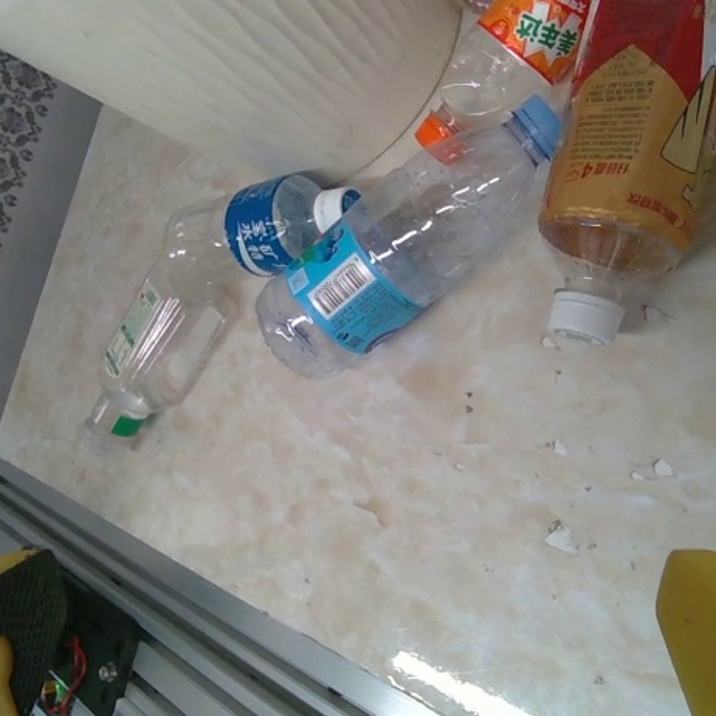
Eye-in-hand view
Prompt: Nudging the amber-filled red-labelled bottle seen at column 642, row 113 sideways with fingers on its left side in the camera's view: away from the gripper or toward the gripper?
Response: away from the gripper

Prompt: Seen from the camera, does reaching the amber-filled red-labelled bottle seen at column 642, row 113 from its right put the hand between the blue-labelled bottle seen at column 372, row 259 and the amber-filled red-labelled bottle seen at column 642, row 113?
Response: no

